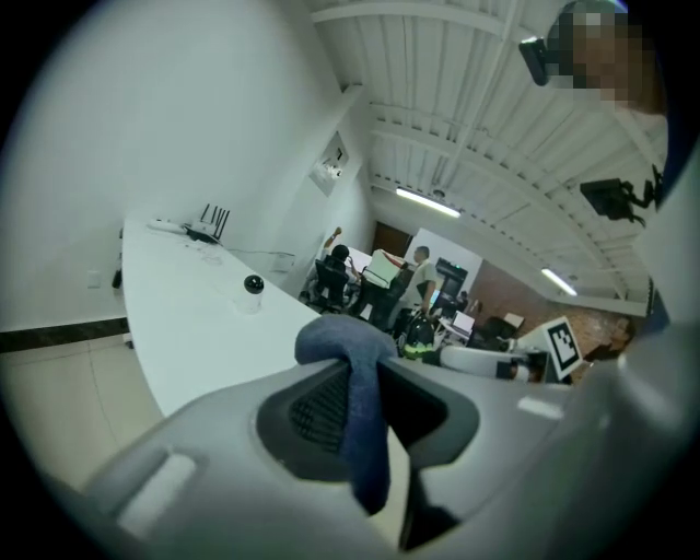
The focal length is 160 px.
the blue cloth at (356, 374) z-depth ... 9.4 centimeters
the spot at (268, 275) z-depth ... 153.3 centimeters
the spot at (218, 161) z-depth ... 77.1 centimeters
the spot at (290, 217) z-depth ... 145.9 centimeters
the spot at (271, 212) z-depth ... 137.2 centimeters
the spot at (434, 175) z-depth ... 224.8 centimeters
